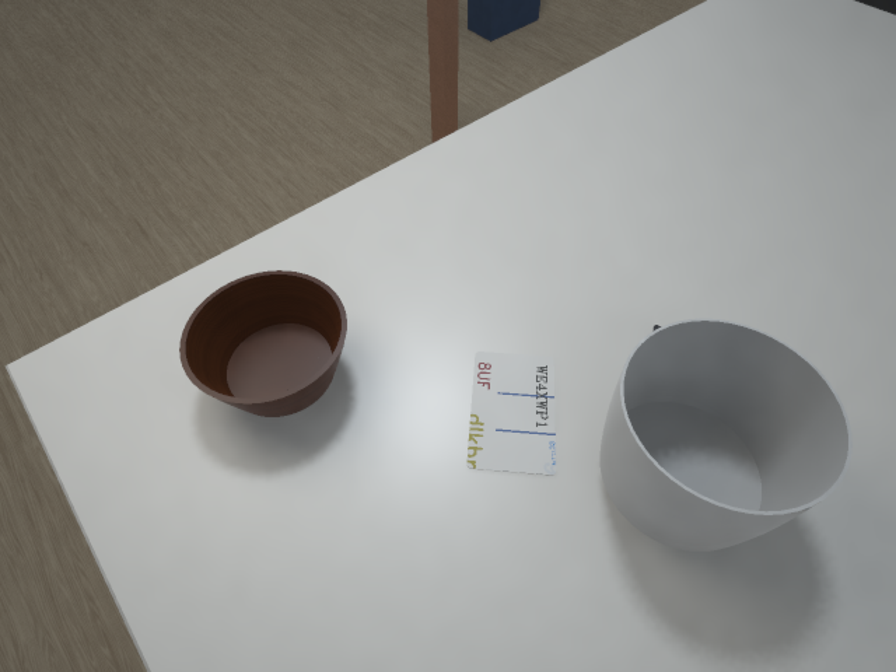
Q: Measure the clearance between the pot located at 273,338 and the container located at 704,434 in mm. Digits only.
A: 159
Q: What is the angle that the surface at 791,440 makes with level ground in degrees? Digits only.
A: 85
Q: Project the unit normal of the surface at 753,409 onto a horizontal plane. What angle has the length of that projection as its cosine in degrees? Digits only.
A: 6
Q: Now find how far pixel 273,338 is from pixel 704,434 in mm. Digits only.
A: 291
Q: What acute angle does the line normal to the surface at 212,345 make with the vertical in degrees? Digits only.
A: 71
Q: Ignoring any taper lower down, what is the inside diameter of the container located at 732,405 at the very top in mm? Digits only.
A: 104
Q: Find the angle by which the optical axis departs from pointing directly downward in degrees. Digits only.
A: 36
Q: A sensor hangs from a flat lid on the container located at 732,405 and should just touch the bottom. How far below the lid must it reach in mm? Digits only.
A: 78
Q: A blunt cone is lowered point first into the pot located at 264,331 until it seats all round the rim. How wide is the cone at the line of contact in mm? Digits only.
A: 95
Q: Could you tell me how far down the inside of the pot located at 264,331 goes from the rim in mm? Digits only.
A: 38
